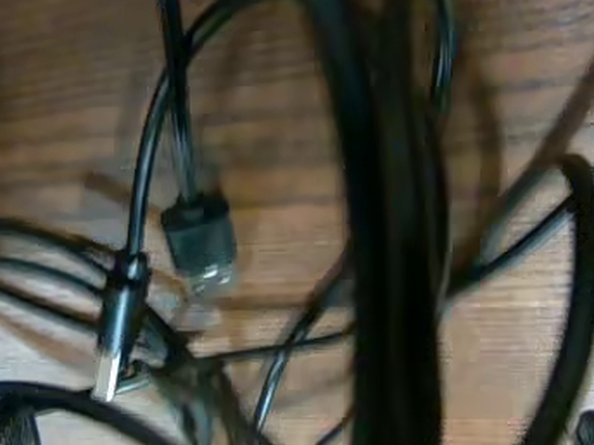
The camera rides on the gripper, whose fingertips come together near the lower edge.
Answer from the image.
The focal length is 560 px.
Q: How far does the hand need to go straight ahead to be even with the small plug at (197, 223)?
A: 0.04 m along the approach axis.
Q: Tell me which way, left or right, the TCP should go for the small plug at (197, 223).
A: Left, no doubt.
